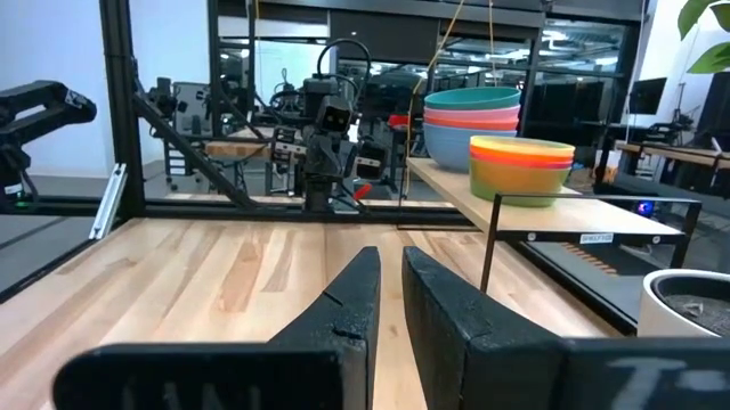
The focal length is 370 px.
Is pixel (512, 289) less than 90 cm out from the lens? Yes
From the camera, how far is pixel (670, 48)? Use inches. 128.0 in
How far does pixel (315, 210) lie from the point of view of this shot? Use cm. 76.7 cm
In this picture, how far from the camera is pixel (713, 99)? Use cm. 249.8 cm
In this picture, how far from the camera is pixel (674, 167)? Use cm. 266.8 cm
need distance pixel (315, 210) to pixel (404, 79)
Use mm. 3306 mm
